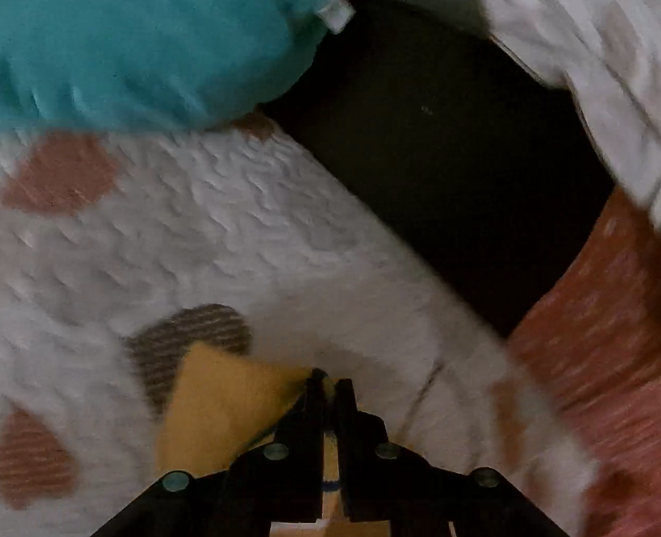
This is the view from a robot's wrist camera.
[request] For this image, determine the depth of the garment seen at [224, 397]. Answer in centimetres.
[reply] 13.0
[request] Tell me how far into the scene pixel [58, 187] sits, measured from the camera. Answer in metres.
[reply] 0.146
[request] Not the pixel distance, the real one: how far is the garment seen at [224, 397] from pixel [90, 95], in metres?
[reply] 0.199
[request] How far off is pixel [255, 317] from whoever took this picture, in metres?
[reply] 0.186
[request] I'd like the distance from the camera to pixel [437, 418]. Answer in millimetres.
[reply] 220
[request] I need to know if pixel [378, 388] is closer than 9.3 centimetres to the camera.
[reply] no
